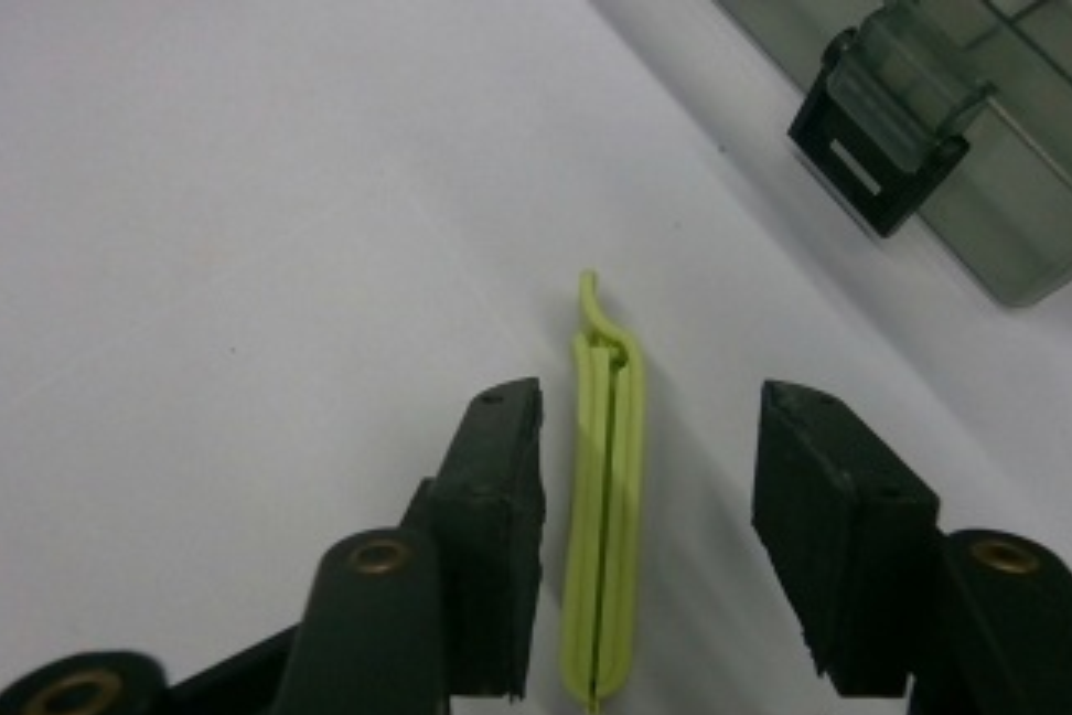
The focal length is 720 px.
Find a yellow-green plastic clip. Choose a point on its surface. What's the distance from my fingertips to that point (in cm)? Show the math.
Where the fingertips would meet: at (647, 451), depth ≈ 11.2 cm
Yellow-green plastic clip: at (603, 511), depth ≈ 10.9 cm
Forward = object depth - fingertip depth = 10.9 - 11.2 = -0.3 cm
Right of the fingertips ≈ -0.7 cm
Down from the fingertips ≈ 0.9 cm
Total distance = sqrt(forward^2 + right^2 + down^2) = sqrt((-0.3)^2 + (-0.7)^2 + 0.9^2) = 1.2 cm
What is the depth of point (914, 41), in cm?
10.4
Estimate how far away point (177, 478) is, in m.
0.119
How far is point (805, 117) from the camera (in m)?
0.127
